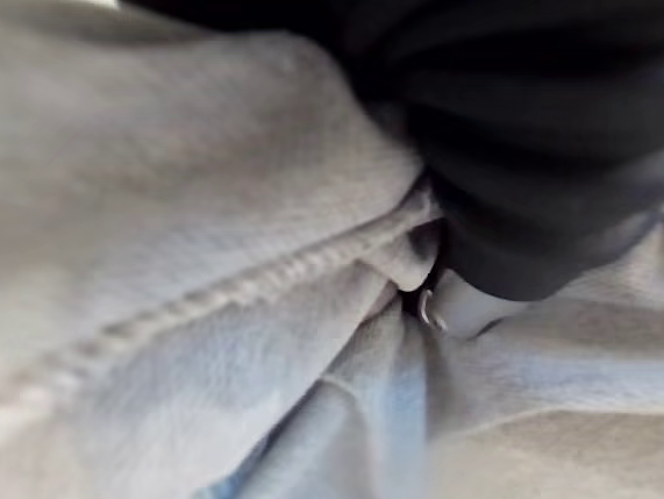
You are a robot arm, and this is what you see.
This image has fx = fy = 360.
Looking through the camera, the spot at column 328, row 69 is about 6.7 cm away.
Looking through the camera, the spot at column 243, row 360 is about 6.4 cm away.
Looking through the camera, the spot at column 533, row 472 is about 8.4 cm away.
